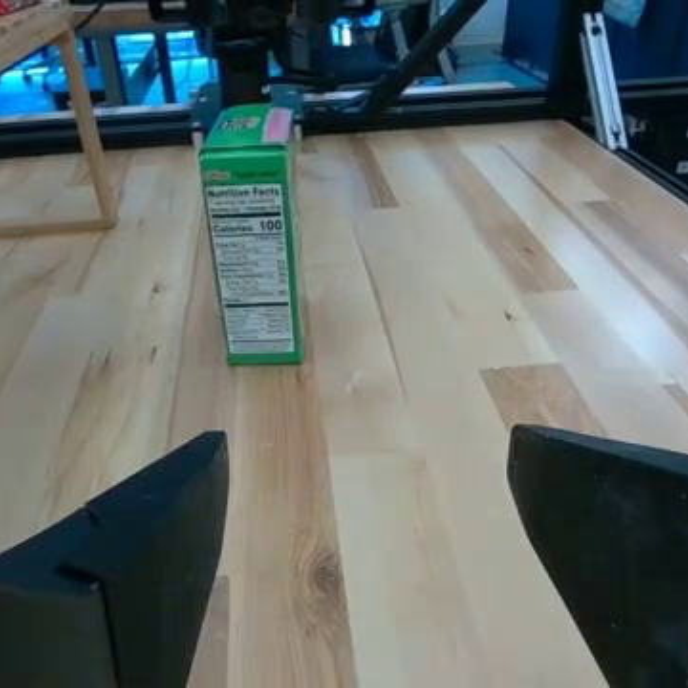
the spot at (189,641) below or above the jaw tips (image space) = Below.
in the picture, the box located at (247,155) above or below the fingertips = Above.
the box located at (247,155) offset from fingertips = Left: 3.9 centimeters, up: 4.3 centimeters and forward: 19.6 centimeters.
